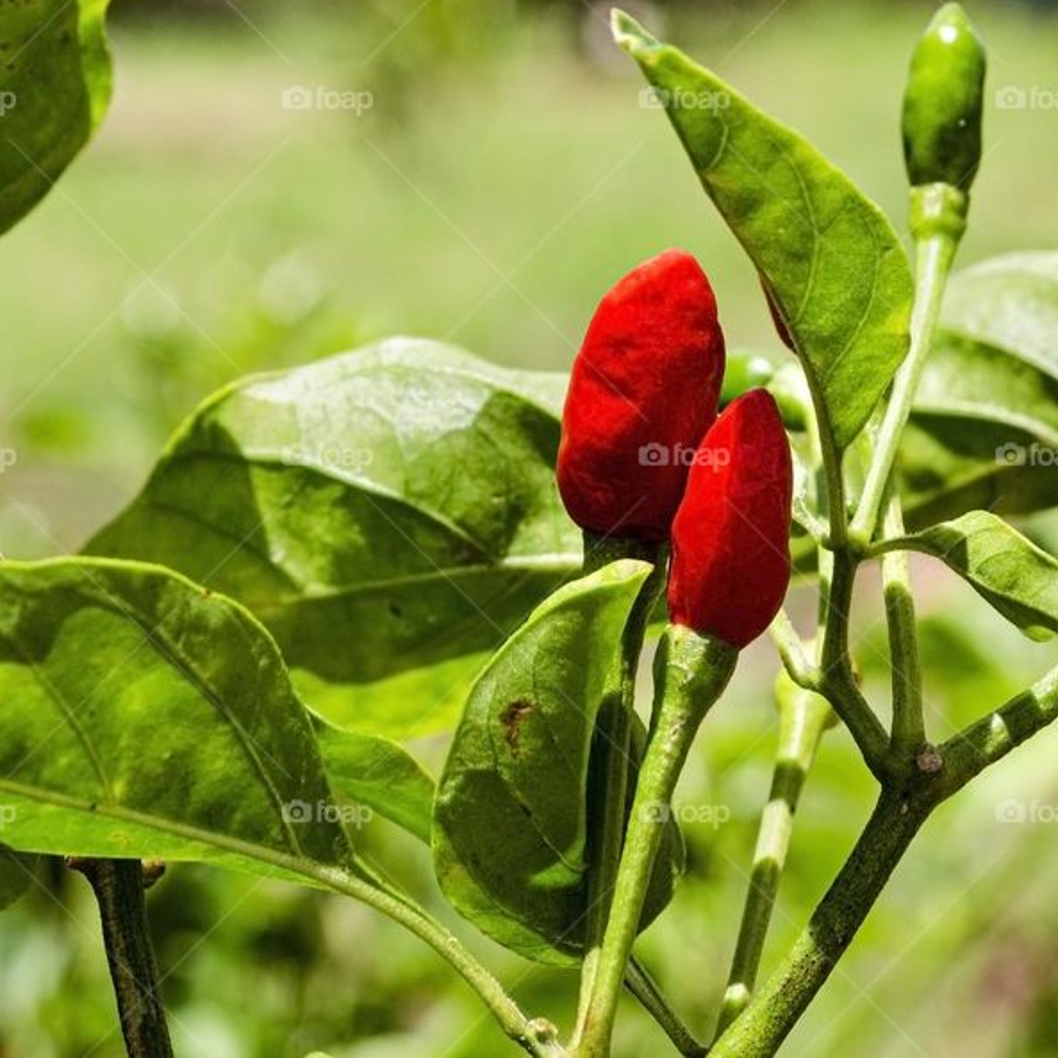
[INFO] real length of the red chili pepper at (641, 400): 2 cm
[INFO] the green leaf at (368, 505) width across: 3 cm
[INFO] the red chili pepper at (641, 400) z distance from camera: 19 cm
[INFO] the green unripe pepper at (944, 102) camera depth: 23 cm
